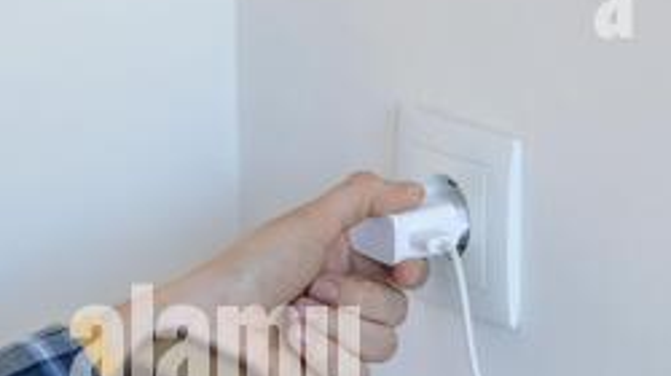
Find the distance between the electrical wall socket seen at (484, 200) and the camera. Measure in feet. Return JSON.
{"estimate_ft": 3.9}
The surface at (409, 98) is less than 3ft from camera, true? Return JSON.
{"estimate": false}
does the surface at (339, 235) exceed 8ft in distance from the camera
Return JSON.
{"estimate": false}
Depth to the surface at (310, 154), please. Measure in feet. Return JSON.
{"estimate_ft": 4.4}
